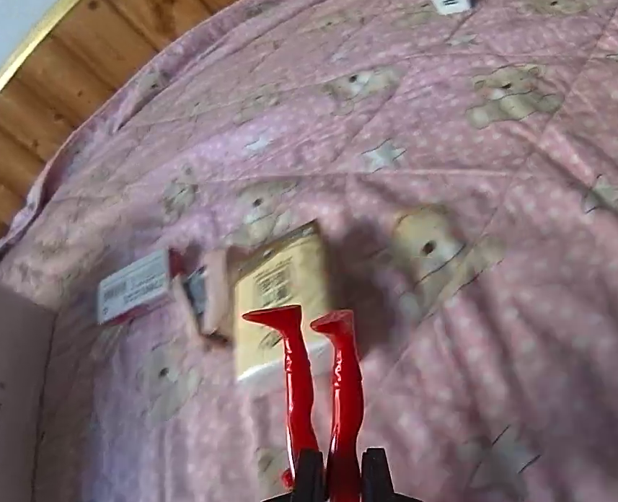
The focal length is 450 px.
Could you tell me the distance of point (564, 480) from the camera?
0.117m

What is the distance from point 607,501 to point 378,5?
0.468 meters

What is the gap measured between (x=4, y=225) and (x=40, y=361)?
0.505m

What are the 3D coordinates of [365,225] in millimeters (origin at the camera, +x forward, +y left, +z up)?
(238, -30, 14)

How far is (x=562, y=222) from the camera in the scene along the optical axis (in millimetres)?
176

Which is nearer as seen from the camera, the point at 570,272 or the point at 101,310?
the point at 570,272

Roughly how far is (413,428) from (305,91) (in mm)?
298

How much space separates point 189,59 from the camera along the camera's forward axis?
572 millimetres

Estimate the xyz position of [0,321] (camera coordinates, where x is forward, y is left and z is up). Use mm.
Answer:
(355, 303, -50)

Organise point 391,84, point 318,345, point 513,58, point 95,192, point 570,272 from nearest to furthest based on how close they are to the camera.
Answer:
point 570,272, point 318,345, point 513,58, point 391,84, point 95,192

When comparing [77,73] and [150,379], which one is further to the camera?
[77,73]

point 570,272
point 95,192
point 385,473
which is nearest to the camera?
point 385,473

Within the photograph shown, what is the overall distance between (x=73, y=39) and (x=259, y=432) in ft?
1.998

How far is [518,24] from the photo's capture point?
0.280 m

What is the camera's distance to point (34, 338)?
1.263ft

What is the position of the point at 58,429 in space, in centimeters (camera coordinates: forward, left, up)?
(31.0, 21.7, -13.8)

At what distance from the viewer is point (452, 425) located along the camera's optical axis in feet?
0.499

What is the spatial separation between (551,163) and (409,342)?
0.116 meters

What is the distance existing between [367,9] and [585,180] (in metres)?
0.341

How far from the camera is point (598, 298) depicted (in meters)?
0.148

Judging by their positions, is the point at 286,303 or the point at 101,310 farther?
the point at 101,310

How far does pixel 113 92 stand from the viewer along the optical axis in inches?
23.72

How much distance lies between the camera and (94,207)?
0.507 meters
